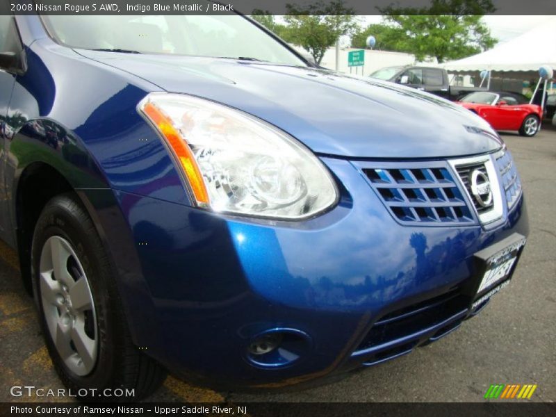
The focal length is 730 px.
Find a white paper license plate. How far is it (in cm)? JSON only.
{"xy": [497, 266], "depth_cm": 227.8}
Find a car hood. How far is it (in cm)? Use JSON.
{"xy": [322, 105], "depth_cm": 228.9}
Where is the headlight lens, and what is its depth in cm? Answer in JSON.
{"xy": [239, 160], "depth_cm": 200.0}
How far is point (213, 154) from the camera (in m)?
1.989
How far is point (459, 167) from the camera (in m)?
2.256
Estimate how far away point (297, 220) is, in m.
1.947
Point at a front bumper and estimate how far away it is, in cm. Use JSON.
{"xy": [292, 283], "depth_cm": 189.1}
